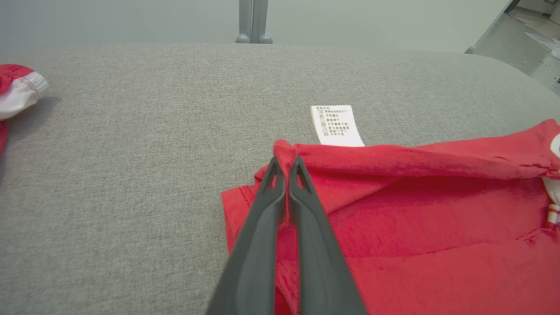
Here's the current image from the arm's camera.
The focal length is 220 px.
### Can you tell how far the surface at (313, 108) is from the camera, in m? Leave out the unit.
0.223

### How far does the camera sit from the surface at (96, 52), in m? Leave out the unit.
0.247

### Give the pixel coordinates of a white care label.
(335, 126)

